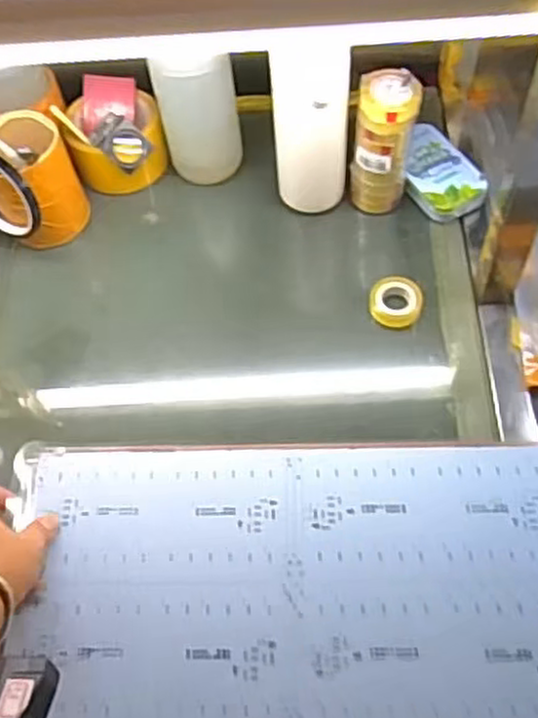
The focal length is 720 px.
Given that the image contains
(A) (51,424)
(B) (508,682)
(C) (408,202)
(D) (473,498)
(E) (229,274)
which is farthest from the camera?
(E) (229,274)

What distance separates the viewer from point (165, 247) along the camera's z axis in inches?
29.83

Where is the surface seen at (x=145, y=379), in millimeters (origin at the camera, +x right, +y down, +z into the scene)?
(-111, 19, 649)

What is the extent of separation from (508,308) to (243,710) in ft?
1.31

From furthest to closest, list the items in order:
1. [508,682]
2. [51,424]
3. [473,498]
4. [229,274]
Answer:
[229,274] > [51,424] > [473,498] > [508,682]

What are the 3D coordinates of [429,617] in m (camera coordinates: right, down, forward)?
(0.117, 0.187, 0.523)

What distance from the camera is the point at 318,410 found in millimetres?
613

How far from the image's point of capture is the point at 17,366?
0.66 metres

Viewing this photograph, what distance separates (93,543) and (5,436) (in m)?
0.14

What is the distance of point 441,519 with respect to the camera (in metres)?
0.56

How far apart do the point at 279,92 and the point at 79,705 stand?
1.646ft

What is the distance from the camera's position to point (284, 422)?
0.62 meters

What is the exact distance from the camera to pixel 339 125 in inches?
24.68

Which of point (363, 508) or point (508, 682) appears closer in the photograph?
point (508, 682)

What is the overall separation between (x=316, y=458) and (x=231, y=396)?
9.6cm

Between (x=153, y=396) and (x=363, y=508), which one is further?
(x=153, y=396)

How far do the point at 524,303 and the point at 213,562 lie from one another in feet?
1.14

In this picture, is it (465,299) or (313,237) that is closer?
(465,299)

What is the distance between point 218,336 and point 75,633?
0.28 meters

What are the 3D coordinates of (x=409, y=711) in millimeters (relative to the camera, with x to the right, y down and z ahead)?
(97, 241, 493)

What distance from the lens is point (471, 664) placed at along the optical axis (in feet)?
1.67

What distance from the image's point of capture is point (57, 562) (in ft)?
1.83

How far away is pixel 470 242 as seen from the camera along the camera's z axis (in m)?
0.69
